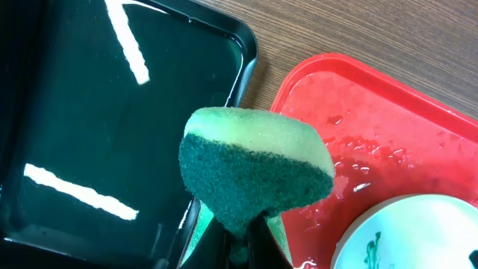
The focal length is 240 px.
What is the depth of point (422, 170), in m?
0.25
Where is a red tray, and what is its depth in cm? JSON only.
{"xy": [400, 140], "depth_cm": 24.6}
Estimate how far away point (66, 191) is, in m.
0.23
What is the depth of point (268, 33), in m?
0.22
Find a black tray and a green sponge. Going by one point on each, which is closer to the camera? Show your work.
Black tray: at (95, 113), depth ≈ 21.9 cm
Green sponge: at (256, 161), depth ≈ 7.3 cm
Compare the depths: 7.3 < 21.9
Answer: green sponge
